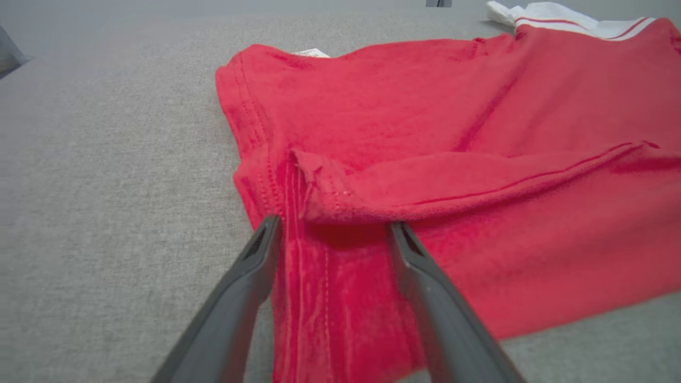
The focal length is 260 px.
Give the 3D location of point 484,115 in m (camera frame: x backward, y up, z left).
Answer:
(-0.161, 0.044, -0.088)

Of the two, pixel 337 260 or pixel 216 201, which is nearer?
pixel 337 260

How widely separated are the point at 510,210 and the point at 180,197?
0.515 feet

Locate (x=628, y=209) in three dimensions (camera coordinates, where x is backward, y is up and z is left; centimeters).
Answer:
(-11.4, -1.0, -13.2)

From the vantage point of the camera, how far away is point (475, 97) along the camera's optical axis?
0.167 metres

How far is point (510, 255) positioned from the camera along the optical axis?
0.106m

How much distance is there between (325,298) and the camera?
0.097 metres

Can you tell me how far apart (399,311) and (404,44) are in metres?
0.193

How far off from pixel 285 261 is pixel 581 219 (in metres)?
0.131

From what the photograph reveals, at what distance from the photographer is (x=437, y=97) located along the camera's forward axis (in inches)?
6.67

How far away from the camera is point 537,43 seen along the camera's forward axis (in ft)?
0.682

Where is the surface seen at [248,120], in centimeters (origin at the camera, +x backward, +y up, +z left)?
(-14.0, 3.5, 4.9)

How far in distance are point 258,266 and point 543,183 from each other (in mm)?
129

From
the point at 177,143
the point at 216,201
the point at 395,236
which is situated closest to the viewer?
the point at 395,236

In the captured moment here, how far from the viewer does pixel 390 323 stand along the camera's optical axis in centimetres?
9.4

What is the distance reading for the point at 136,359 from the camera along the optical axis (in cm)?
9.0

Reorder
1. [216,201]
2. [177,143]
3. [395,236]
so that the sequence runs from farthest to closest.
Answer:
[177,143]
[216,201]
[395,236]

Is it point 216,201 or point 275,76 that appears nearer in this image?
point 216,201

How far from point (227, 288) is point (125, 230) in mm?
85

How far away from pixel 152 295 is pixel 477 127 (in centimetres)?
18.2

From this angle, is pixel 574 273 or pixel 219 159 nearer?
pixel 574 273

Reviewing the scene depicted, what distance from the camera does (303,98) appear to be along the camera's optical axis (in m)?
0.160

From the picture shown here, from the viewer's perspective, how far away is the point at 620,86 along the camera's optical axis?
0.183 meters
